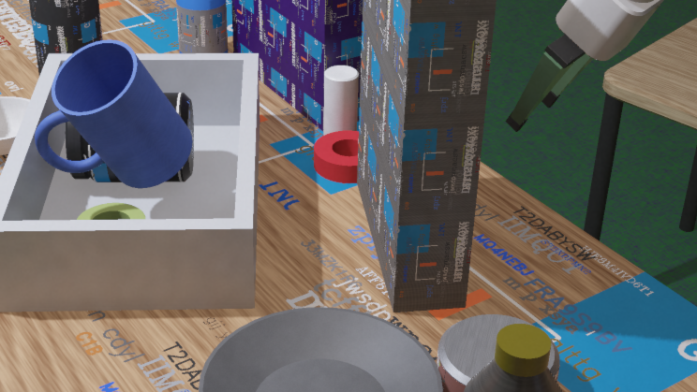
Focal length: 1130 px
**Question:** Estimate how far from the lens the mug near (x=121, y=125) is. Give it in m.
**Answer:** 0.864 m

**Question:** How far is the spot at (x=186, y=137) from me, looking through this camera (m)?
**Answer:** 0.932 m

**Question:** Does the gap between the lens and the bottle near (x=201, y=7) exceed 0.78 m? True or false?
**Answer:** true

